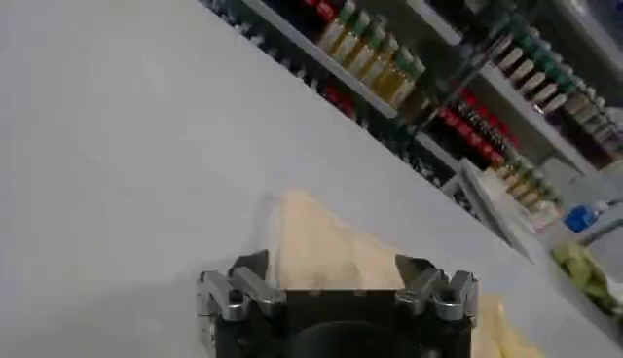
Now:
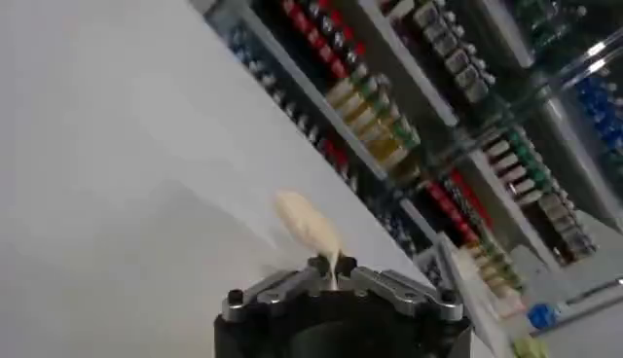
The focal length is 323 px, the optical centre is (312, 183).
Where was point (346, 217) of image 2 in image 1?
[353, 150]
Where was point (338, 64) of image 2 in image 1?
[323, 4]
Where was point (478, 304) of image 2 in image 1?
[511, 221]
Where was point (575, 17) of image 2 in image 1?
out of view
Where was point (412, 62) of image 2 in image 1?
out of view
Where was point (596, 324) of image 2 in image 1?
out of view
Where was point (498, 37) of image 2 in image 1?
out of view
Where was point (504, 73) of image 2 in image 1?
out of view
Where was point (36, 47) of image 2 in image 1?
out of view
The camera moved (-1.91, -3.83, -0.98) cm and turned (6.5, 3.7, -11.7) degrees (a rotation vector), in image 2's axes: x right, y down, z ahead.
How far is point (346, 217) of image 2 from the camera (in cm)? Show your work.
In image 1: (353, 150)
Lens distortion: small
Without the rotation = (353, 150) rotated by (-6.5, -3.7, 11.7) degrees = (334, 193)
Shift in y = 193 - 217 = -24 px
Pixels from centre = 193 - 183 = 10 px
Depth = (focal length * move down - pixels from centre * move ahead) / shift = (323 * (-3.83) - 10 * (-0.98)) / (-24) = (-1237.09 - (-9.8)) / (-24) = -1227.29 / (-24) = 51.1 cm
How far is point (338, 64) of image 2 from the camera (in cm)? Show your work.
In image 1: (323, 4)
Lens distortion: small
Without the rotation = (323, 4) rotated by (-6.5, -3.7, 11.7) degrees = (333, 53)
Shift in y = 53 - 64 = -11 px
Pixels from centre = 53 - 183 = -130 px
Depth = (focal length * move down - pixels from centre * move ahead) / shift = (323 * (-3.83) - (-130) * (-0.98)) / (-11) = (-1237.09 - 127.4) / (-11) = -1364.49 / (-11) = 124.0 cm
